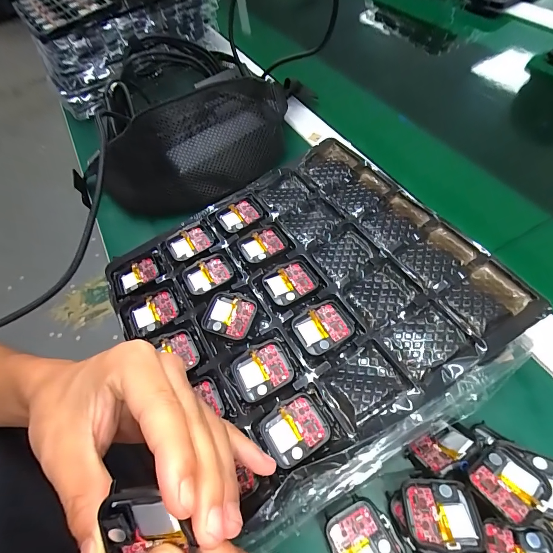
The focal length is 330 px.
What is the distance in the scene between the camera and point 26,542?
250 mm

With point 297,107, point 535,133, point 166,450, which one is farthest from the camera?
point 535,133

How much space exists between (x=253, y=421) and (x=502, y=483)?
163 mm

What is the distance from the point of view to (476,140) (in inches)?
36.91

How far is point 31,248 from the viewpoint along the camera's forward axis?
1.827 m

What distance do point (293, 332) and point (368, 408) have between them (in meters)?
0.075

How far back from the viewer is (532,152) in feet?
2.984

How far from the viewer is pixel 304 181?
0.348 m

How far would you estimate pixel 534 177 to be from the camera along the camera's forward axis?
3.089 feet

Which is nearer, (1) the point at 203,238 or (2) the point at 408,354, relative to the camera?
(2) the point at 408,354

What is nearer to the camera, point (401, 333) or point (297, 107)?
point (401, 333)

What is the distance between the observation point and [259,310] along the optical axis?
0.885ft

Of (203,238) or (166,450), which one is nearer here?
(166,450)

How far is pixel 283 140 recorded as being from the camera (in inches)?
16.35

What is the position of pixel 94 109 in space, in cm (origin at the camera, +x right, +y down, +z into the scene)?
(-29.9, -27.5, 54.4)

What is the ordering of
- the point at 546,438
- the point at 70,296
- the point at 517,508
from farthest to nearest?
the point at 70,296
the point at 546,438
the point at 517,508

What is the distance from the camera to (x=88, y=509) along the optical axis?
0.465 feet

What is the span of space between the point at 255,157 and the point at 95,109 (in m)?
0.334

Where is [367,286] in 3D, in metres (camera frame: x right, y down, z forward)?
(0.077, 0.009, 0.279)

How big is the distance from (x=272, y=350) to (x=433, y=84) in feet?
2.798

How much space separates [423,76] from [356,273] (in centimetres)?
73.8

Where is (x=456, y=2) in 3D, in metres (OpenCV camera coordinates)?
(0.343, -0.522, 0.629)

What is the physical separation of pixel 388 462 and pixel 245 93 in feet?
1.259
